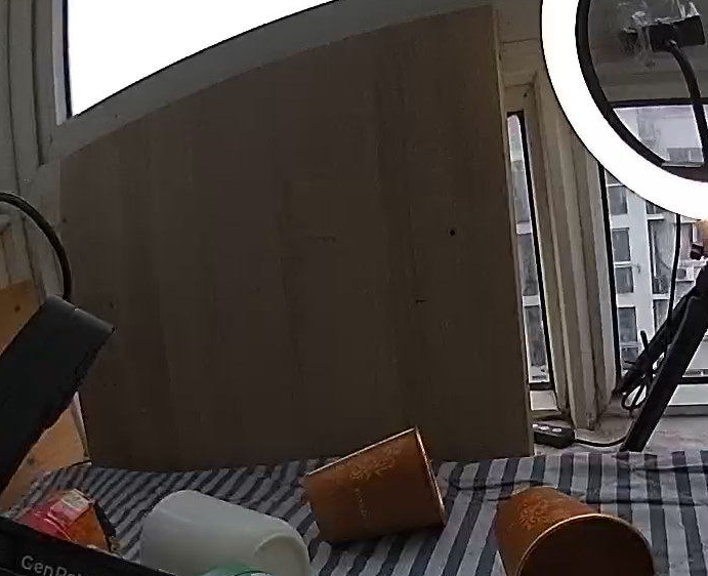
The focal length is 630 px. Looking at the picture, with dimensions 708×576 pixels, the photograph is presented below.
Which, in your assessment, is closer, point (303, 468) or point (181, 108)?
point (303, 468)

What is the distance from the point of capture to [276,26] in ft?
2.098

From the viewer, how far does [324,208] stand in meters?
0.575

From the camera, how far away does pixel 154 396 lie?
679 mm

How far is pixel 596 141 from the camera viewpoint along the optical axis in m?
0.482

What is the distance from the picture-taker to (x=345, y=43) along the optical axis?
22.39 inches

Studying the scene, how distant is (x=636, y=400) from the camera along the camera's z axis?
53.2 centimetres

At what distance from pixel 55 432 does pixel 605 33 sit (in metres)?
0.803

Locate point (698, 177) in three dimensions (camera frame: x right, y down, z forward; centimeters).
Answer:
(23.9, -9.4, 41.0)

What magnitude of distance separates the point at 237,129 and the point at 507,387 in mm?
366

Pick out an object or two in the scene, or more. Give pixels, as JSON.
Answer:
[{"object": "ring light", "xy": [702, 42]}]

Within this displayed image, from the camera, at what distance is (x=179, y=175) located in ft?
2.142

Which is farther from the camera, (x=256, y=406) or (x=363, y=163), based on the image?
(x=256, y=406)

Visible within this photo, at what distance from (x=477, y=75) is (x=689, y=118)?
175 mm

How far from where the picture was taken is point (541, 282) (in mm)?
557

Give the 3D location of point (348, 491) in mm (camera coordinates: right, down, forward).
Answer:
(-5, 131, 400)

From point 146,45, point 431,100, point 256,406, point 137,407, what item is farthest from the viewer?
point 146,45

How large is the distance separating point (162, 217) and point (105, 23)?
345 mm
